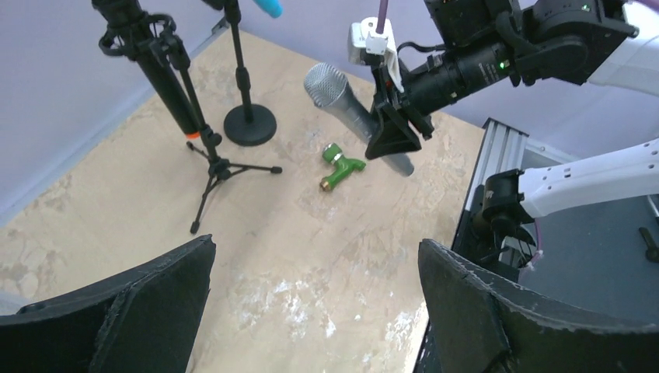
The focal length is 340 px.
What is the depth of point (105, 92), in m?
0.659
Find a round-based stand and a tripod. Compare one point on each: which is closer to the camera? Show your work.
Round-based stand: at (245, 134), depth ≈ 68.4 cm
Tripod: at (156, 50), depth ≈ 36.8 cm
Depths: 36.8 < 68.4
Answer: tripod
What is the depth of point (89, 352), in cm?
7.0
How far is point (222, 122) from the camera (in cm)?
71.2
